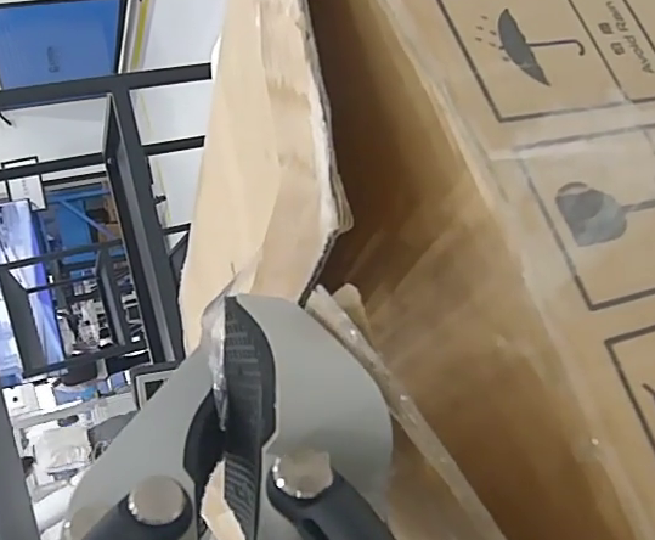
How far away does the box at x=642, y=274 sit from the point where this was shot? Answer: around 10.2 cm
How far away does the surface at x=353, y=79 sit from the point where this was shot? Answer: around 12.7 cm
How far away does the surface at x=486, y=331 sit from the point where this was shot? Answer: around 10.6 cm
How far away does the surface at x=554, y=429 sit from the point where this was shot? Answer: around 9.6 cm
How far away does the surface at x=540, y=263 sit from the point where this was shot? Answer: around 9.8 cm
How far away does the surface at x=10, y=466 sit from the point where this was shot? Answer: around 84.5 cm
